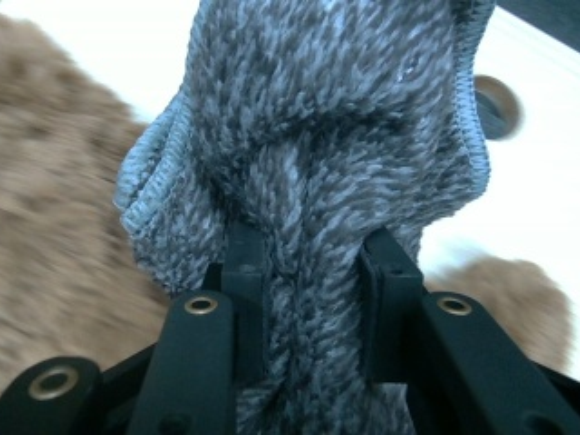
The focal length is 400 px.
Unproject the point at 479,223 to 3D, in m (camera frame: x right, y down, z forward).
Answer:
(0.117, 0.004, 0.250)

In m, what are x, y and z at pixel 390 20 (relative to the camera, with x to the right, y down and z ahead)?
(0.020, -0.038, 0.078)

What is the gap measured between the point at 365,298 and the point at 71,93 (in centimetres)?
22.4

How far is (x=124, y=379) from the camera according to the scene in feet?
0.21

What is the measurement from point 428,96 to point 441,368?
5.3 centimetres

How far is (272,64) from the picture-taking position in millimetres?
80

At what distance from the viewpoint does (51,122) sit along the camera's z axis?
0.22 m

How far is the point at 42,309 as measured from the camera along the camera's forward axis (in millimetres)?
190

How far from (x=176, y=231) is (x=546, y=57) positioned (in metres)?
0.31

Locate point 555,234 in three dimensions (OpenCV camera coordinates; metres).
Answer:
(0.168, 0.011, 0.257)

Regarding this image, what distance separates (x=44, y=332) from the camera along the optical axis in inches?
7.41

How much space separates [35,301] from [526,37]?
0.37m

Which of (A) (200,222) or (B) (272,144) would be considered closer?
(B) (272,144)

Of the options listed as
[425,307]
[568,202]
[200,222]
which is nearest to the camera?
[425,307]

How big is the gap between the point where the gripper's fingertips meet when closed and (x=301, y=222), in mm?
24

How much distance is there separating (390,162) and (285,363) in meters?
0.05

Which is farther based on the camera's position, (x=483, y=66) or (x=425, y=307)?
(x=483, y=66)

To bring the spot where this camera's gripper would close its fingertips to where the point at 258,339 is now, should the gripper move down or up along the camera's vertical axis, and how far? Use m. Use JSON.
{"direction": "down", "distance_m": 0.018}

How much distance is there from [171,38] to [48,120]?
9.1cm

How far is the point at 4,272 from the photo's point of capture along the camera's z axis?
0.631 ft

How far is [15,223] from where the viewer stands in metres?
0.20

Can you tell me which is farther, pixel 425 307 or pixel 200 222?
pixel 200 222

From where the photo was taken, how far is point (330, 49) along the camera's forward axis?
78 mm

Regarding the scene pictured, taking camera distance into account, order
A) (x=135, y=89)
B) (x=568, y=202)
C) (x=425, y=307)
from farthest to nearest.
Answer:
(x=568, y=202), (x=135, y=89), (x=425, y=307)

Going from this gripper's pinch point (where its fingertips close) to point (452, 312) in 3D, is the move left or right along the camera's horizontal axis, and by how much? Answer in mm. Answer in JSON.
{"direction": "right", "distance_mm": 26}

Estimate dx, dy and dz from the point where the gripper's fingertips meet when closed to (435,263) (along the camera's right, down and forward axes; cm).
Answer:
(8.3, 2.1, 12.5)

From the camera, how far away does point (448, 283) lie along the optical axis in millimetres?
236
